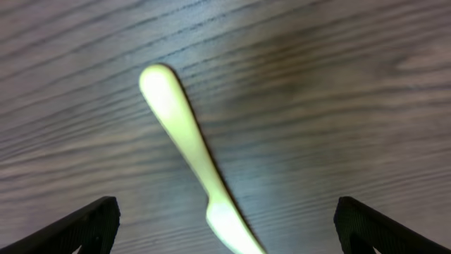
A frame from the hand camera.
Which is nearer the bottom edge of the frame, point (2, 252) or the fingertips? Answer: Point (2, 252) is closer to the bottom edge than the fingertips.
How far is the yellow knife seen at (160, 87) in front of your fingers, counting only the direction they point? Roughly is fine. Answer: I'd say 6 cm.
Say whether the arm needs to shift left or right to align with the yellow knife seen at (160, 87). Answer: Hmm, left.
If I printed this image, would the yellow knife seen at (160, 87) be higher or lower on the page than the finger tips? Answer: The yellow knife seen at (160, 87) is higher in the image.
